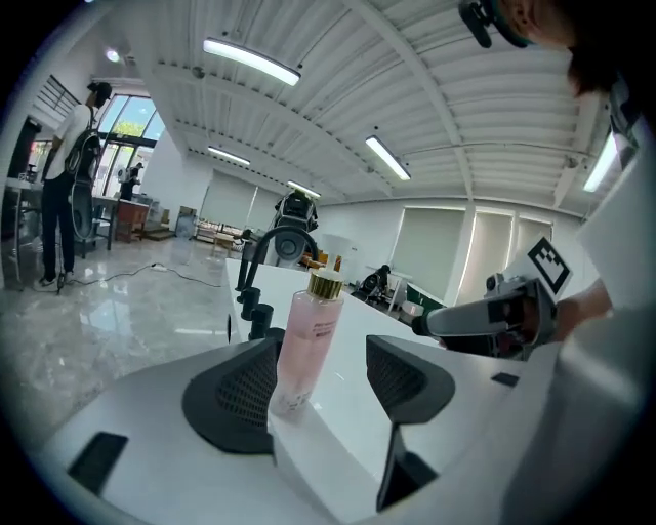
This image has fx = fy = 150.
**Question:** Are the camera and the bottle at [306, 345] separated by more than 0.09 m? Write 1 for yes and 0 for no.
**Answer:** 1

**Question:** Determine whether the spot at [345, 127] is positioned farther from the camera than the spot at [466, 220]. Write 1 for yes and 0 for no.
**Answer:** 0

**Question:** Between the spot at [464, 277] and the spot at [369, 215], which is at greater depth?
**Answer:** the spot at [369, 215]

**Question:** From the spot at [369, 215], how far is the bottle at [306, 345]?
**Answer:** ~4.47 m

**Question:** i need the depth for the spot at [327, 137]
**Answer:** ~2.26 m

